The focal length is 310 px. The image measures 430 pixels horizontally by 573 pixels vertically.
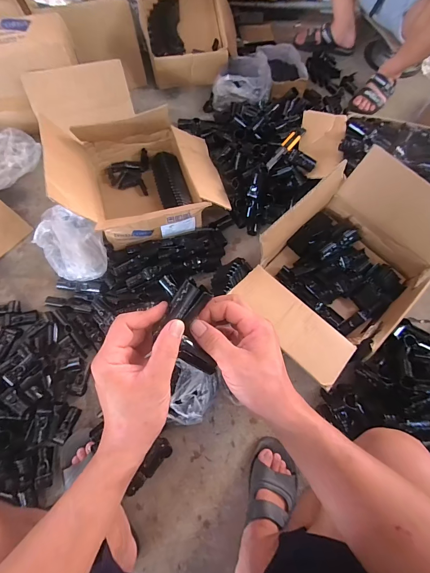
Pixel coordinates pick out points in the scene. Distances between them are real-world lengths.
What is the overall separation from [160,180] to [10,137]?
0.52 m

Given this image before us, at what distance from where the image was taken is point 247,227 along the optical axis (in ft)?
3.09

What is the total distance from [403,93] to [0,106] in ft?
4.83

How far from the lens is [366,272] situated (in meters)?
0.81

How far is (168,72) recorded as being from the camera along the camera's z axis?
1189mm

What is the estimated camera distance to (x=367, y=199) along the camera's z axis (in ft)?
2.72

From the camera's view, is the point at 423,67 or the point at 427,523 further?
the point at 423,67

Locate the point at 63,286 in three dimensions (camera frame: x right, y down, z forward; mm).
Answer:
(-413, -1, 841)

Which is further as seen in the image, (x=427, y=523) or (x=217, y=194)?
(x=217, y=194)

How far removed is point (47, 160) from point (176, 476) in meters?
0.80

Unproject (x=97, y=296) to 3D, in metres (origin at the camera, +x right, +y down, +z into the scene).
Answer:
(-0.317, 0.026, 0.832)

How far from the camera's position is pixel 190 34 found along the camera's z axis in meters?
1.15

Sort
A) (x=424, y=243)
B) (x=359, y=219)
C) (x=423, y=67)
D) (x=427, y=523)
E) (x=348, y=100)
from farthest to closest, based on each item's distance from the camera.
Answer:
(x=423, y=67), (x=348, y=100), (x=359, y=219), (x=424, y=243), (x=427, y=523)

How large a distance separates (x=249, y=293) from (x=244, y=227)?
313 mm

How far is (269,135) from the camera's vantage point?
958 mm

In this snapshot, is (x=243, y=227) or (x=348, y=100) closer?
(x=243, y=227)

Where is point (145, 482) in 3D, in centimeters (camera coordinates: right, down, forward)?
(-15.8, 44.7, 70.2)

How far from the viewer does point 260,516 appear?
2.090ft

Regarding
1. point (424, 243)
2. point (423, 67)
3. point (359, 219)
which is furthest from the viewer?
point (423, 67)

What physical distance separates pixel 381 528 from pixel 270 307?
1.460 ft

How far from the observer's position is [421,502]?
0.991 ft

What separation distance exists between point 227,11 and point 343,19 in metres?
0.50

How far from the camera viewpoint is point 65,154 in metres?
0.81
